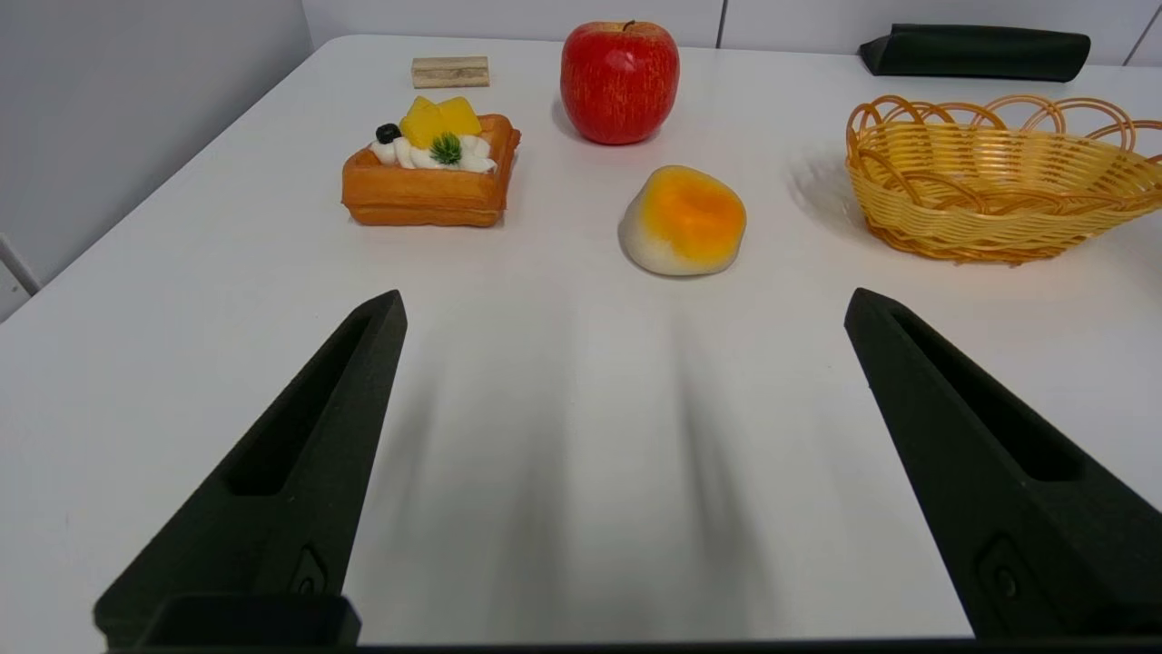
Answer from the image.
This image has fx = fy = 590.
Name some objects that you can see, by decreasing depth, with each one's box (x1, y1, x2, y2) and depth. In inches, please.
small wooden block: [411, 56, 489, 88]; 18.4 in
red apple: [560, 21, 679, 144]; 14.0 in
yellow wicker basket: [846, 95, 1162, 264]; 13.8 in
orange and white bun: [618, 165, 746, 276]; 10.8 in

